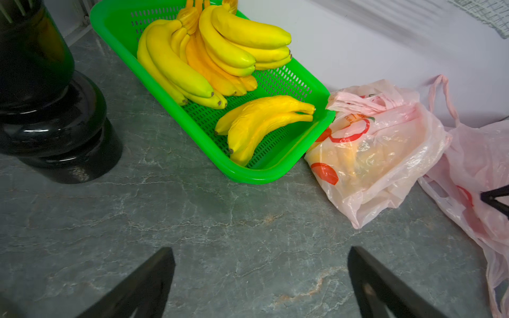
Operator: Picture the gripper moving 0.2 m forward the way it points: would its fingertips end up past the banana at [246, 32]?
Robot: nope
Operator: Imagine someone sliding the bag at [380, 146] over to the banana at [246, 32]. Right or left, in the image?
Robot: left
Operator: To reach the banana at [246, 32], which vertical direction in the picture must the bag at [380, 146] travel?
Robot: up
